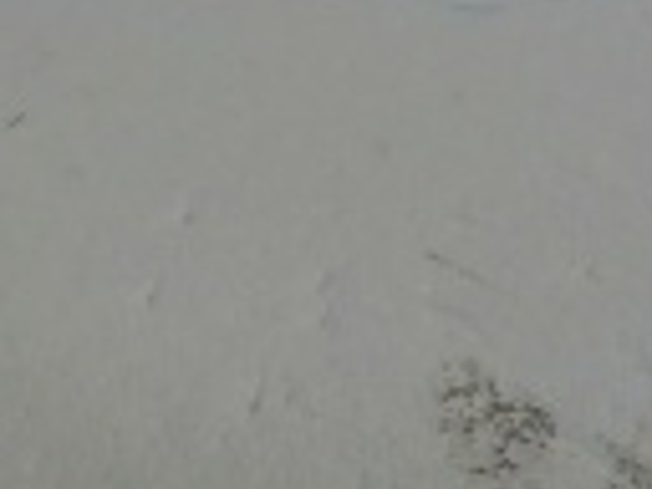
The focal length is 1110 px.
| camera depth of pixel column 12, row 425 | 6.5 in |
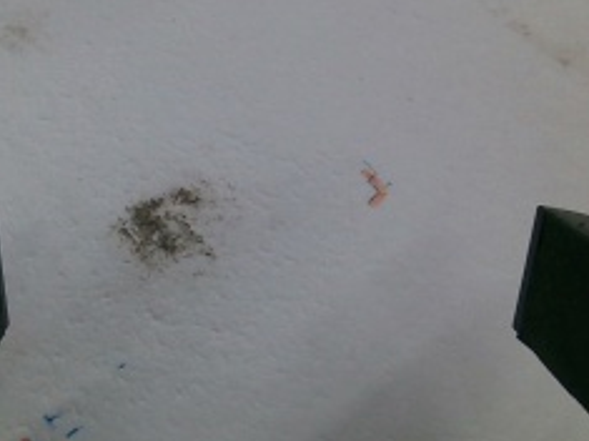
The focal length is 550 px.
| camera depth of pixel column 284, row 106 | 6.1 in |
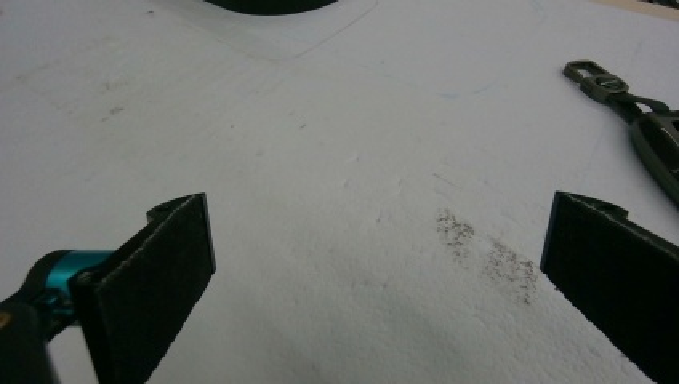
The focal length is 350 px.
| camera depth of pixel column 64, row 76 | 10.1 in |
